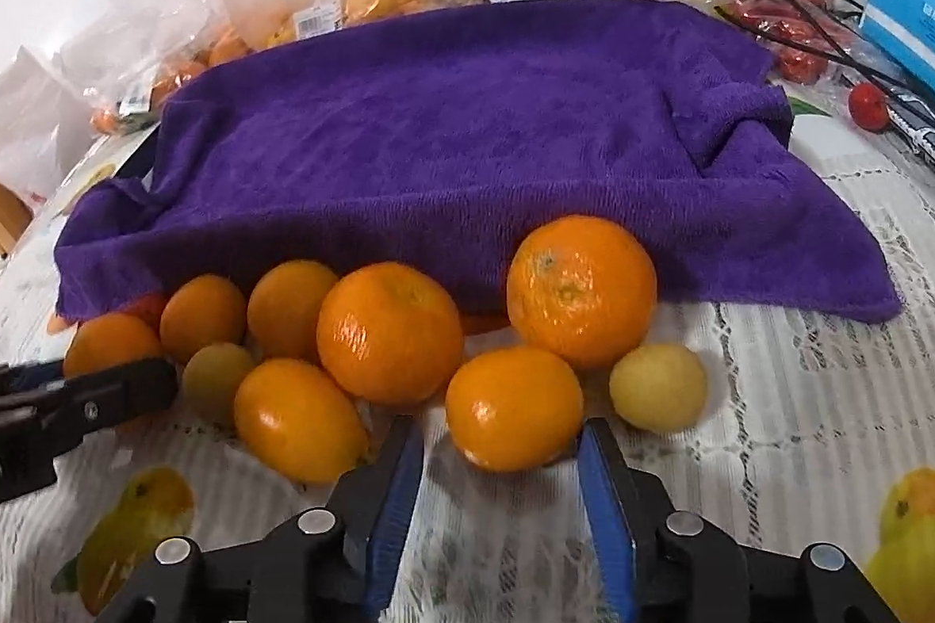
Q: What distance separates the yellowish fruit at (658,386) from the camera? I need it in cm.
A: 11.4 cm
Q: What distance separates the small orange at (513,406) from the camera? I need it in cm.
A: 10.4 cm
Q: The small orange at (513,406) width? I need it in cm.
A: 3.2 cm
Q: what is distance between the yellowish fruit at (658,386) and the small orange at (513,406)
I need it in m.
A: 0.037 m
